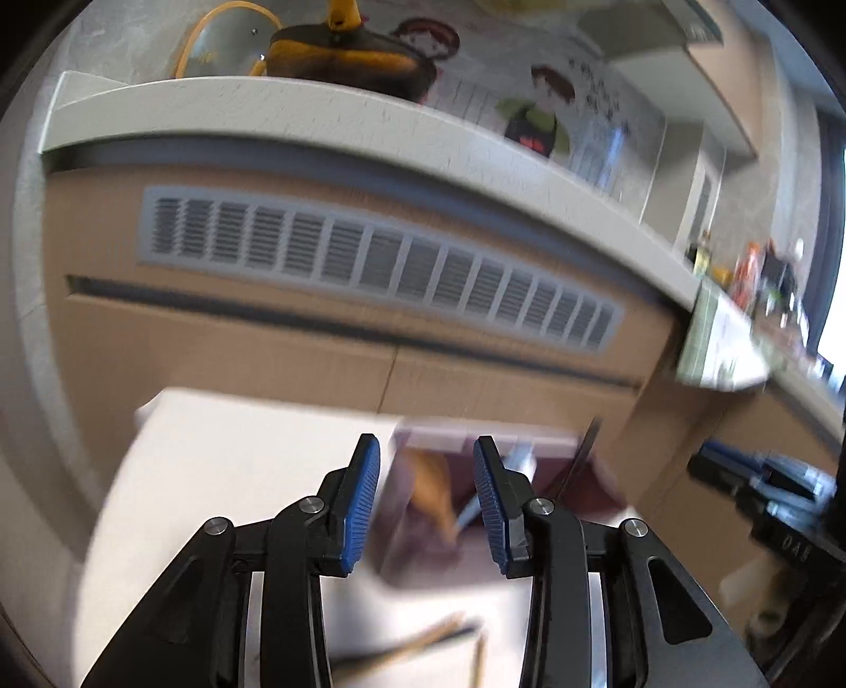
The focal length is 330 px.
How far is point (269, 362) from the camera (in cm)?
32.1
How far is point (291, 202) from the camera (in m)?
0.250
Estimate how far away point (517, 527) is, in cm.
7.3
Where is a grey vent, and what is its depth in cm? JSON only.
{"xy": [280, 240], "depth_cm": 26.3}
